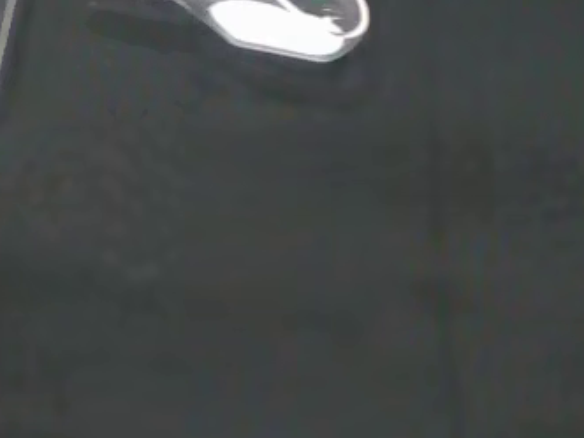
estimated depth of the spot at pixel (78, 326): 0.327 m
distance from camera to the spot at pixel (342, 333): 0.344 m
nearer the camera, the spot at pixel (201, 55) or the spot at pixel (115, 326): the spot at pixel (115, 326)
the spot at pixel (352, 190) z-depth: 0.376 m
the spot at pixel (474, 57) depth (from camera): 0.423 m
